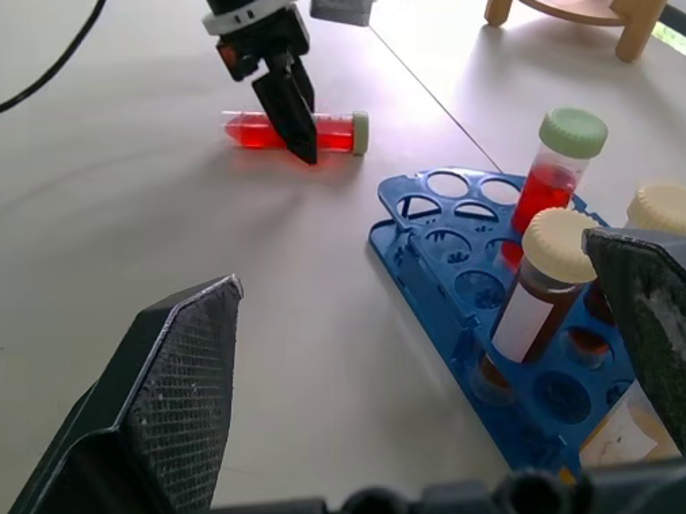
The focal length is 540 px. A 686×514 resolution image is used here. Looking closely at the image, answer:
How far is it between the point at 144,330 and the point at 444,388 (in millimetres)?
235

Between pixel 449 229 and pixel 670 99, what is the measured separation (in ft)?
1.432

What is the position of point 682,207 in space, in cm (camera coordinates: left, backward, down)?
(-14.8, -22.4, -2.2)

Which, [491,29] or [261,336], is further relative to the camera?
[491,29]

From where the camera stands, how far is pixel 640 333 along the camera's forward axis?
0.272 ft

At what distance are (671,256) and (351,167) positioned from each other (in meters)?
0.351

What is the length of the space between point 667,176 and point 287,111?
0.345 m

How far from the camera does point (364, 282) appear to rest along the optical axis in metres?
0.335

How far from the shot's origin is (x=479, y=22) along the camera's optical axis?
0.650 m

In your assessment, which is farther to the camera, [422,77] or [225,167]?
[422,77]

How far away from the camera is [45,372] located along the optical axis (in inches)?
10.53

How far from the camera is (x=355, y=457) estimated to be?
254mm

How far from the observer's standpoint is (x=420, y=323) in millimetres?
318

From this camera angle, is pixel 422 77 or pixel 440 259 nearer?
pixel 440 259

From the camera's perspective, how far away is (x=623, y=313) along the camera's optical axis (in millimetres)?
89

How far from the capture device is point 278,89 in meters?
0.372

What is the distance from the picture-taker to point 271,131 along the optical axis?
40.8 centimetres

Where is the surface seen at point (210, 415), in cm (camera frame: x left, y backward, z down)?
(2.0, -8.4, 2.4)

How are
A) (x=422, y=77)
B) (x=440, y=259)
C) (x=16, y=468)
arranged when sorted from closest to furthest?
(x=16, y=468), (x=440, y=259), (x=422, y=77)

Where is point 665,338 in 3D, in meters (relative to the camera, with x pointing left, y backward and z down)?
(-0.047, -0.075, 0.012)

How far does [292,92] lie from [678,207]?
25.3cm

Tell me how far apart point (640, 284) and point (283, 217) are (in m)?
0.301

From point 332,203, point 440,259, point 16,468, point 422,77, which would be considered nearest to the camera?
point 16,468
